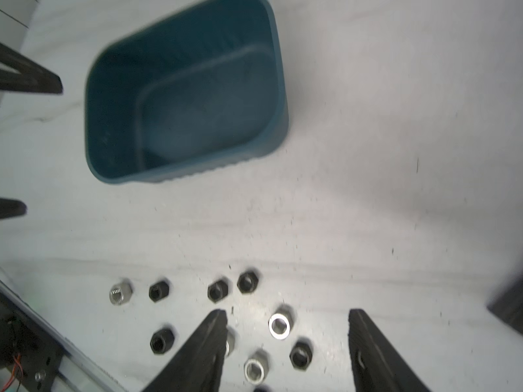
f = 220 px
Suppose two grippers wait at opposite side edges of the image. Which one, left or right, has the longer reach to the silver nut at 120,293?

Right.

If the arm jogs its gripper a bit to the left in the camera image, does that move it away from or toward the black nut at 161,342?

Toward.

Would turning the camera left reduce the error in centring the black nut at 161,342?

Yes.

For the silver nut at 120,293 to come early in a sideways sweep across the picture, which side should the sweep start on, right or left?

Left.

